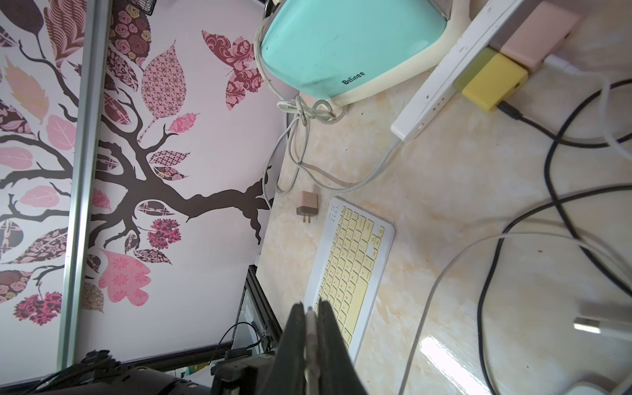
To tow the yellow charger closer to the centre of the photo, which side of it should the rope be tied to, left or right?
left
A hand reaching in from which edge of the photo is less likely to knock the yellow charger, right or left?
left
